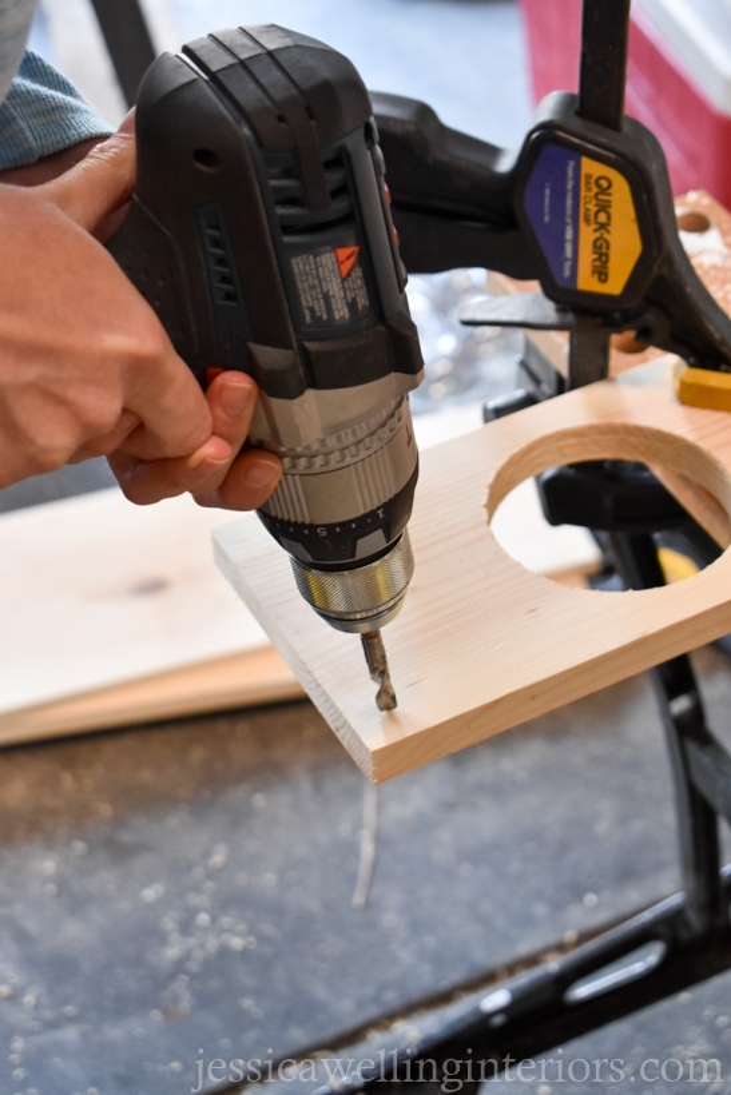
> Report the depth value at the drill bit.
About 63.6 cm from the camera.
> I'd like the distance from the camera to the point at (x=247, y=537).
The depth is 71.8 cm.
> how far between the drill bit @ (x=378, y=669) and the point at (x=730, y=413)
It comes to 20.8 cm.
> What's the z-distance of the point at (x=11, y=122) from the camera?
It's roughly 65.4 cm from the lens.
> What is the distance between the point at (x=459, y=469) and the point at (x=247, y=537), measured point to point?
Somewhere around 9.5 cm.
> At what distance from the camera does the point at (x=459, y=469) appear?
I'd say 74.0 cm.
